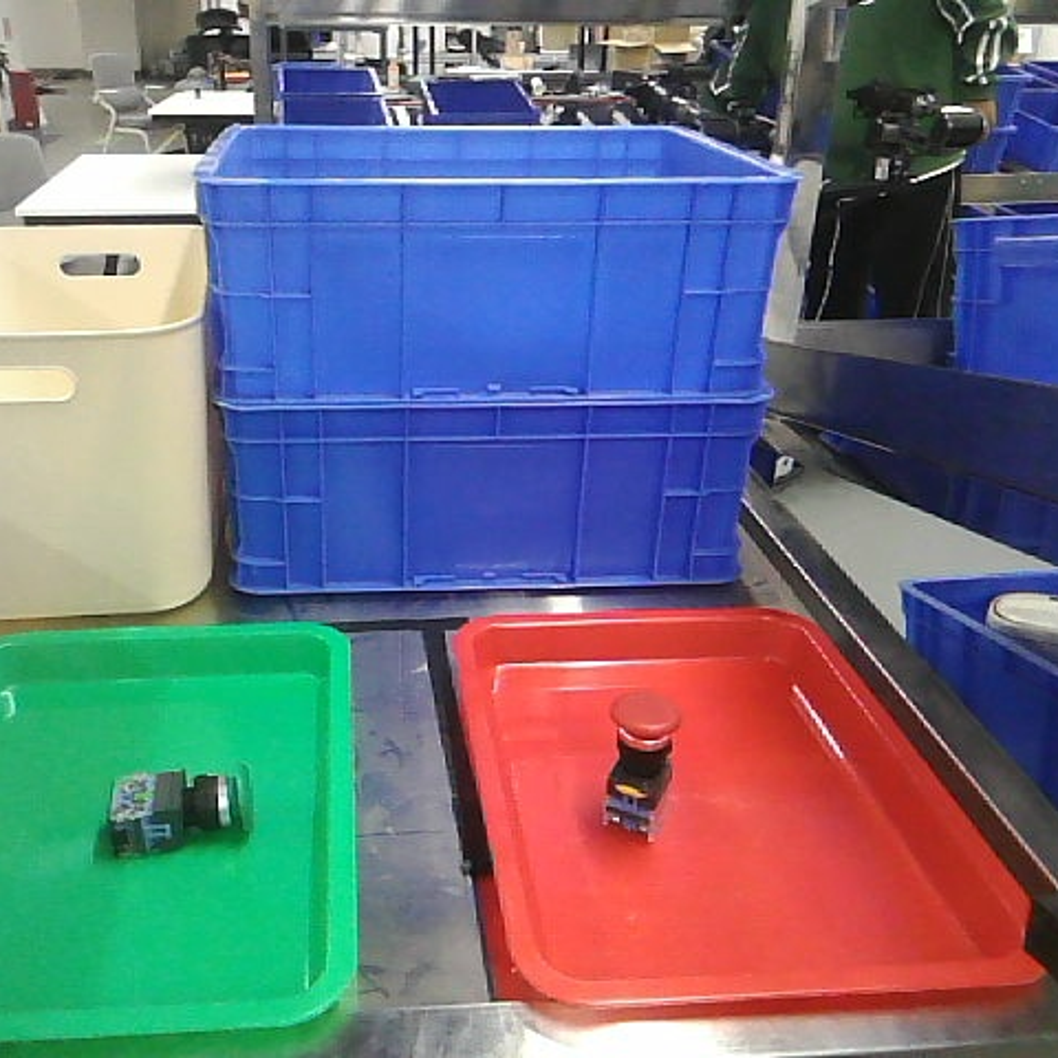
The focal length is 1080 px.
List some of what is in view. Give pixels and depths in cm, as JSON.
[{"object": "green mushroom push button", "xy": [146, 810], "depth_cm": 60.7}, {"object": "red mushroom push button", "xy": [644, 721], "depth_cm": 59.6}, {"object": "cream plastic storage basket", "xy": [36, 411], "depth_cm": 75.0}, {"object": "blue crate right shelf", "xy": [1037, 298], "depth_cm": 96.8}, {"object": "blue bin", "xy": [1048, 726], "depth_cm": 100.0}, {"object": "red plastic tray", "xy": [796, 847], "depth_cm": 61.7}]
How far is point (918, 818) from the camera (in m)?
0.614
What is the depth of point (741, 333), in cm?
80.6
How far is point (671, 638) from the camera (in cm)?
77.9
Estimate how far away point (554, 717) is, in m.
0.725
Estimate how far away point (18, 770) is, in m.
0.684
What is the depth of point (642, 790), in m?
0.609
